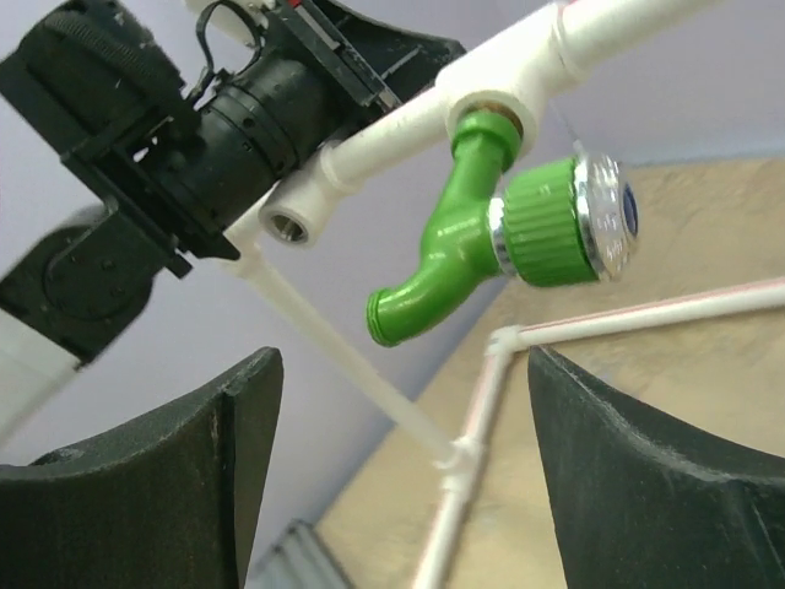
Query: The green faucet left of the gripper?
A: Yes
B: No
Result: B
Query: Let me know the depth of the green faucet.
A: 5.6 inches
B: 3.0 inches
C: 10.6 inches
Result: A
